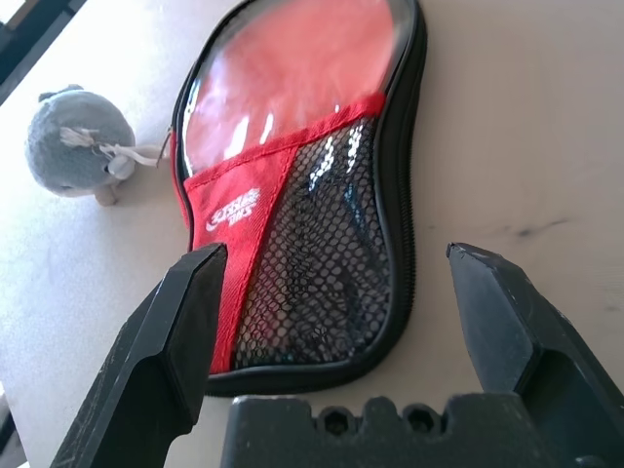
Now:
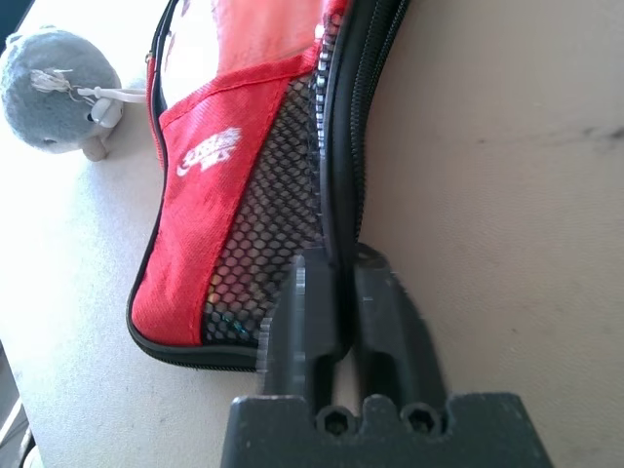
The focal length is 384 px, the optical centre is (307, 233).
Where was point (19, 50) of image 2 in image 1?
[50, 107]
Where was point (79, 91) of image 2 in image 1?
[101, 147]
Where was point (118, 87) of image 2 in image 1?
[133, 145]
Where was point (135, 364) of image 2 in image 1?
hidden
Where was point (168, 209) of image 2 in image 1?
hidden
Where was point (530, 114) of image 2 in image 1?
[468, 210]
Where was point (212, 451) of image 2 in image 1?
out of view
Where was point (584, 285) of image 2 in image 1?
hidden
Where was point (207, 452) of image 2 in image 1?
out of view
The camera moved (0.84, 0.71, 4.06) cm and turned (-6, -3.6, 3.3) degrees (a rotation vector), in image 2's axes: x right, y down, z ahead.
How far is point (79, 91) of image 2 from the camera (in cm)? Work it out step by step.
Same point in image 1: (101, 147)
Lens distortion: small
With the camera's turn undone = (101, 147) rotated by (6, 3.6, -3.3) degrees = (120, 119)
Disparity in x = 120 - 79 = 41 px
Pixels from centre = 120 - 307 = -187 px
Depth = (focal length * move right - pixels from centre * move ahead) / disparity = (384 * 0.84 - (-187) * 4.06) / 41 = (322.56 - (-759.22)) / 41 = 1081.78 / 41 = 26.4 cm
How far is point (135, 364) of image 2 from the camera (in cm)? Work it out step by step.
Same point in image 1: hidden, so can't triangulate
Depth ~ 19.3 cm
